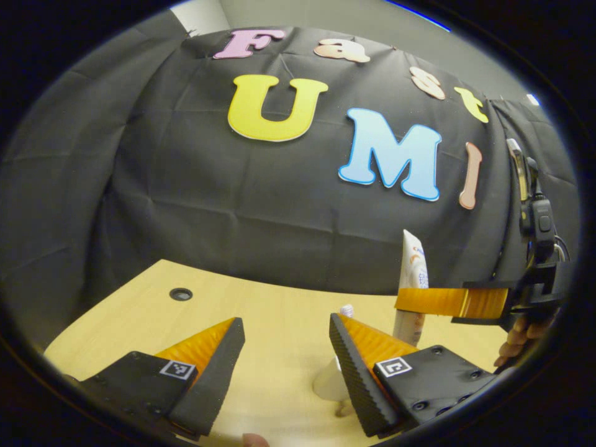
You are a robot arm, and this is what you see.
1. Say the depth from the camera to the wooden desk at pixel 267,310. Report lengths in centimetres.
42.2 cm
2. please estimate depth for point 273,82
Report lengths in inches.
22.8 in
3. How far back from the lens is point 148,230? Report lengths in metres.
0.605 m
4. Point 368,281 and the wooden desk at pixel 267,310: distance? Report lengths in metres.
0.425 m
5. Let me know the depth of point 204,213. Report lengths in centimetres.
62.1 cm
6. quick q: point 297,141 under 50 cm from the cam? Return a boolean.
false
